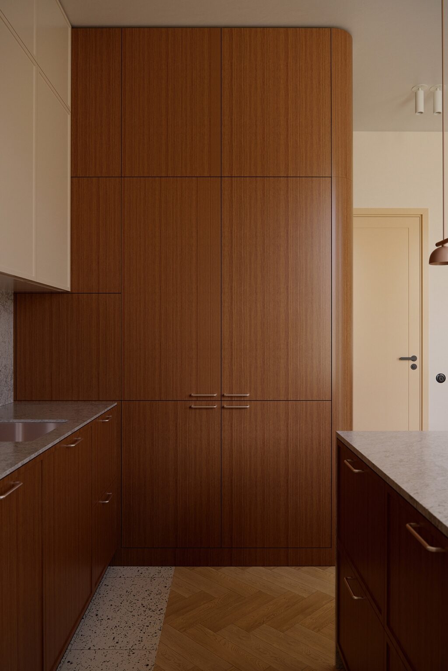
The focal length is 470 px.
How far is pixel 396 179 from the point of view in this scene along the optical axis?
3975 mm

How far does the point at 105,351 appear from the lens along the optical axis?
108 inches

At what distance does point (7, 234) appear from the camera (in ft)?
6.26

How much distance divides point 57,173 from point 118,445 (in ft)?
5.06

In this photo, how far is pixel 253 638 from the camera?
208 cm

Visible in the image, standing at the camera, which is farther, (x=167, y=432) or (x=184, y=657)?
(x=167, y=432)

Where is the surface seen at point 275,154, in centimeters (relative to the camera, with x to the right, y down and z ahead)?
(30, -104, 274)

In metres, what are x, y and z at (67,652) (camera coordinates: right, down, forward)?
(-0.66, 1.33, 1.98)

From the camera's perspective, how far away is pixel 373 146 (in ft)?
13.0

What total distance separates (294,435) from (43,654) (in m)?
1.61

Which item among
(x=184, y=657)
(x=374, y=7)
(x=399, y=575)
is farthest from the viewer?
(x=374, y=7)

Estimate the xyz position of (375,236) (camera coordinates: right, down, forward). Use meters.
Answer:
(1.29, -0.85, 4.03)

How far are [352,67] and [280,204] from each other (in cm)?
98

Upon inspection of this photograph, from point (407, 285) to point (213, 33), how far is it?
2460mm

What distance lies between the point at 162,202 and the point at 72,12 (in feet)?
3.71

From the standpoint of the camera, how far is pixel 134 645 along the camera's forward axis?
2.02 metres

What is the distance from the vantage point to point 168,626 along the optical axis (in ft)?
7.10

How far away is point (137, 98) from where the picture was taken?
8.97 feet

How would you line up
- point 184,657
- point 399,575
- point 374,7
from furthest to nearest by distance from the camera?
point 374,7 → point 184,657 → point 399,575

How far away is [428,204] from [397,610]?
3.56 m

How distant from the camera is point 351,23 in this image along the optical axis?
2.69 meters

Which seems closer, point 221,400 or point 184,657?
point 184,657
